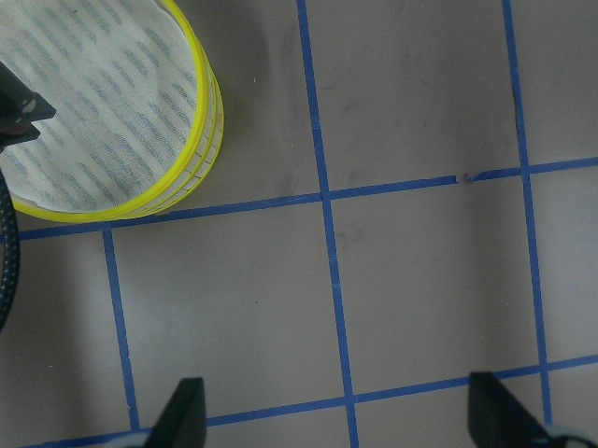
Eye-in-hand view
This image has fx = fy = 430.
real distance the spot at pixel (234, 363) to the spot at pixel (524, 143): 423 millimeters
3D dist the spot at pixel (281, 257) to the spot at pixel (493, 434): 374 millimeters
the spot at pixel (348, 22) depth from viewpoint: 484 millimeters
nearer to lens (the spot at pixel (281, 257) / the spot at pixel (493, 434)): the spot at pixel (493, 434)
depth at the spot at pixel (508, 299): 513 millimeters
3D dist the spot at pixel (383, 259) to the spot at pixel (348, 22): 271 millimeters
viewer distance to the spot at pixel (234, 363): 492 millimeters
